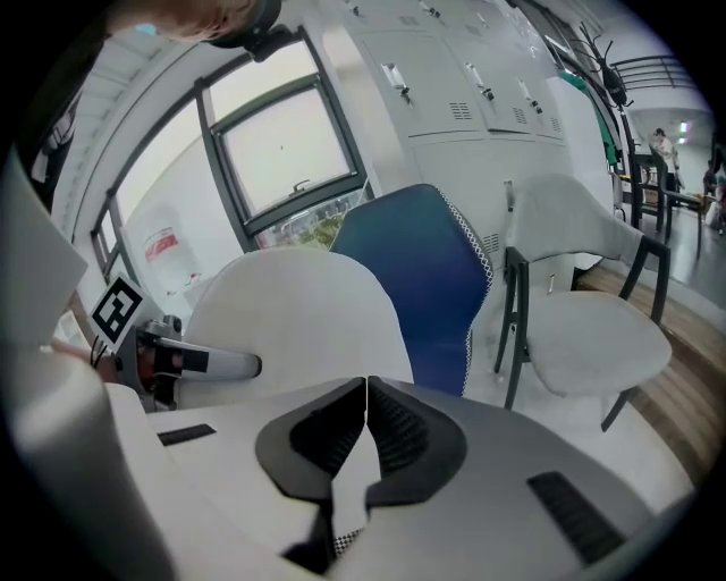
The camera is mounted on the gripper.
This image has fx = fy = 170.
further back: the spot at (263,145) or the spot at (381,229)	The spot at (263,145)
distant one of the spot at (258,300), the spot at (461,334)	The spot at (461,334)
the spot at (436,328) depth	40.5 cm
